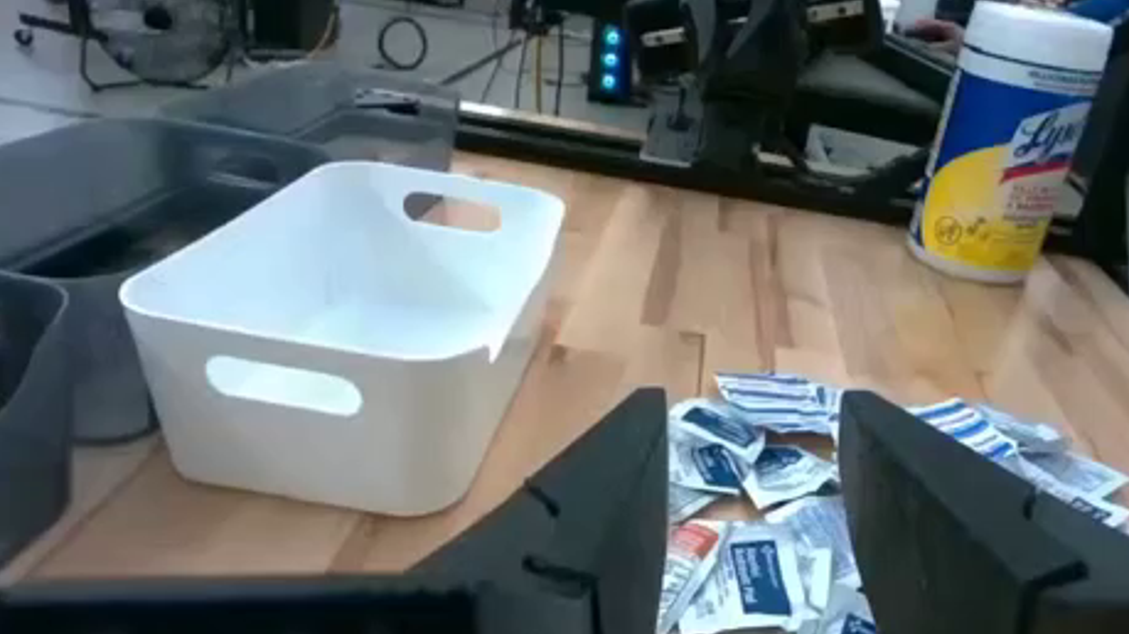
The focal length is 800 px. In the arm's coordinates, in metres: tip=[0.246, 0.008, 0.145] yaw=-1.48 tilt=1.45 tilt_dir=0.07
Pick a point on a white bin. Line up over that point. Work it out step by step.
White bin: pixel (298, 401)
Going straight down, the gripper lands: below the image
Offset right in the image ≈ -0.137 m
Offset up in the image ≈ 0.156 m
Image right, in the arm's axes = (cos(yaw), sin(yaw)) = (cos(-1.48), sin(-1.48)) = (0.091, -0.996)
Image up, in the arm's axes = (-sin(yaw), cos(yaw)) = (0.996, 0.091)
Move = offset right × image right + offset up × image up = -0.137 × (0.091, -0.996) + 0.156 × (0.996, 0.091) = (0.143, 0.151) m
New position = tip + move = (0.246, 0.008) + (0.143, 0.151) = (0.389, 0.159) m
Distance to move = √(0.143² + 0.151²) = 0.208 m
Lined up to begin with (within 0.02 m)? 0.208 ≥ 0.02, so no
